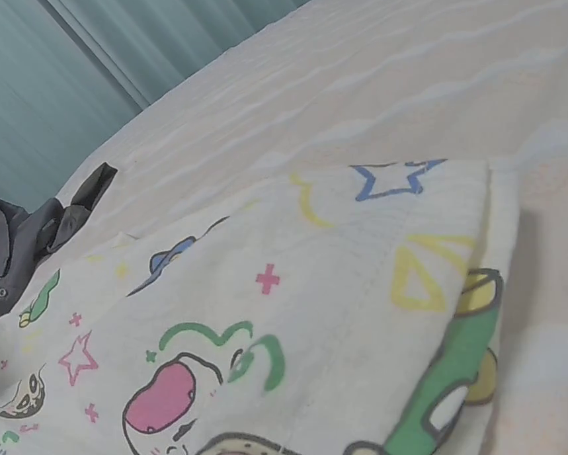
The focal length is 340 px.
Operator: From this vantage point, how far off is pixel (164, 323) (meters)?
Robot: Approx. 0.133 meters.
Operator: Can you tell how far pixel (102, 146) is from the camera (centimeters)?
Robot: Approx. 131.9 centimeters.
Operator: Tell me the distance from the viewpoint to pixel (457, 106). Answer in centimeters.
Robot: Approx. 16.0 centimeters.
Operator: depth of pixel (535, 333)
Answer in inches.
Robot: Approx. 2.9 inches.
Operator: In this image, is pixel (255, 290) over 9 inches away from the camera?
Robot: No.
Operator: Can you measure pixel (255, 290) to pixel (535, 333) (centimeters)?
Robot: Approx. 8.6 centimeters.
